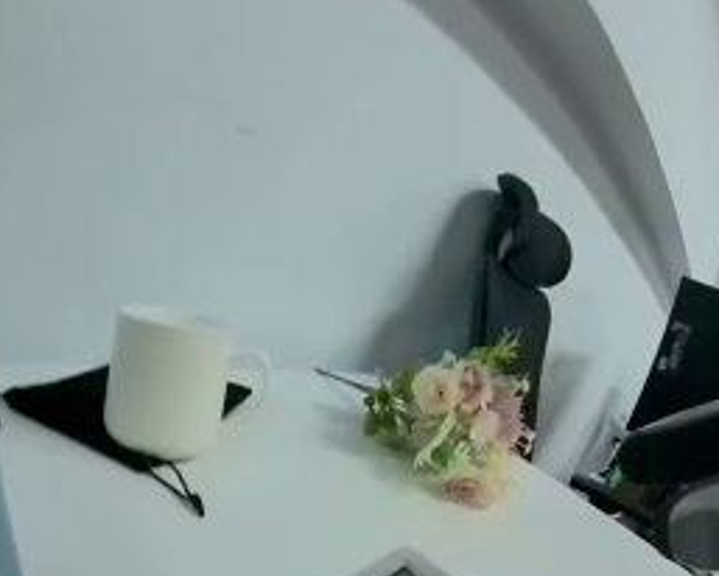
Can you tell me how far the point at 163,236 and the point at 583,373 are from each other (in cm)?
176.2

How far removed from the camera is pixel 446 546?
0.881ft

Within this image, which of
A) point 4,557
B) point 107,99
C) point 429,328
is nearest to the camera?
point 4,557

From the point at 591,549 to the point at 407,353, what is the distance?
0.527 meters

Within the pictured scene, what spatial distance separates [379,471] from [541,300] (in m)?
0.813

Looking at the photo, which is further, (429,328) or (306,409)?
(429,328)

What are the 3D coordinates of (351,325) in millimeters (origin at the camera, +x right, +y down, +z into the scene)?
(-13, 61, 711)

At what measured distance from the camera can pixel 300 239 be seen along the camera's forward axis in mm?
607

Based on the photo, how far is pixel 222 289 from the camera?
52.9 cm

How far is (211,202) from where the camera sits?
0.502 m

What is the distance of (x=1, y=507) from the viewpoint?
0.093m

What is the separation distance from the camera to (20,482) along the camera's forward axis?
0.173m

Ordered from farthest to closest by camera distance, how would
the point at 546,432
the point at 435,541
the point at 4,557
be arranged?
the point at 546,432, the point at 435,541, the point at 4,557

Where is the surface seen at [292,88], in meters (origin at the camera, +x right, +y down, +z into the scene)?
(-0.075, -0.259, 0.554)

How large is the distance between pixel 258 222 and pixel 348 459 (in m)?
0.331

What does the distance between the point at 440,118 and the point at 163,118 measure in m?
0.473

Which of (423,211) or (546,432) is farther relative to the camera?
(546,432)

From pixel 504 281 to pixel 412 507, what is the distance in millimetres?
570

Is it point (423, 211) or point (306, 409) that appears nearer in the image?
point (306, 409)

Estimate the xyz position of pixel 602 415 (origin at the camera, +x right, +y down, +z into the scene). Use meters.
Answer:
(1.364, 0.608, 2.235)

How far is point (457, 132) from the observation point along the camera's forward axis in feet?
2.624

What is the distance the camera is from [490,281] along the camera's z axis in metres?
0.706

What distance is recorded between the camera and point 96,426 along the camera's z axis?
0.253 m
